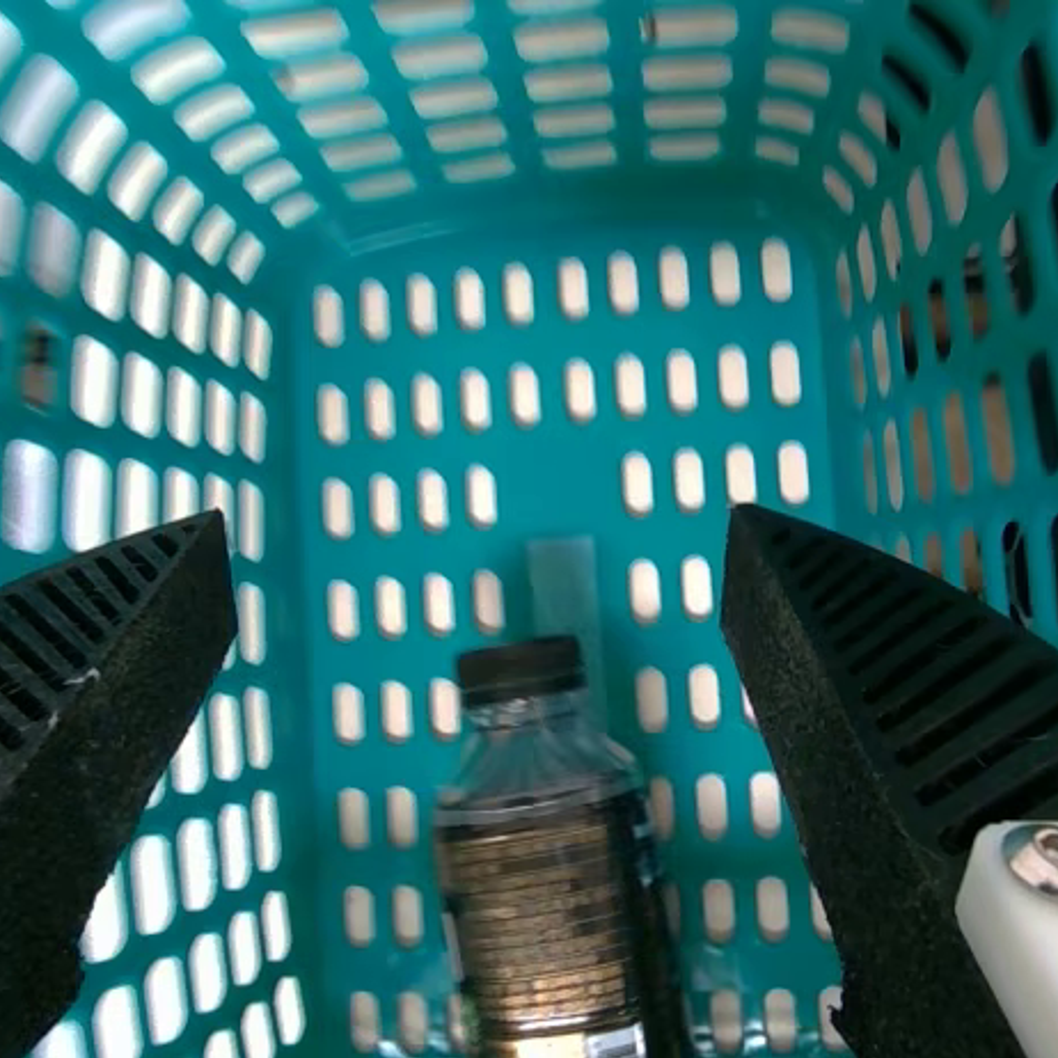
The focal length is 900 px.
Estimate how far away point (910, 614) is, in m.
0.10
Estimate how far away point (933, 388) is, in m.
0.24
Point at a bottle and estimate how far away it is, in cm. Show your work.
Pixel: (546, 919)
Opposite edges: (445, 899), (655, 859)
Span in the image = sqrt((655 - 445)^2 + (899 - 859)^2) = 214 px
Real span ≈ 6.0 cm
Distance from the camera = focal length * real span / span in the image = 900 * 6.0 / 214 = 25.2 cm
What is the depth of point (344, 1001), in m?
0.32
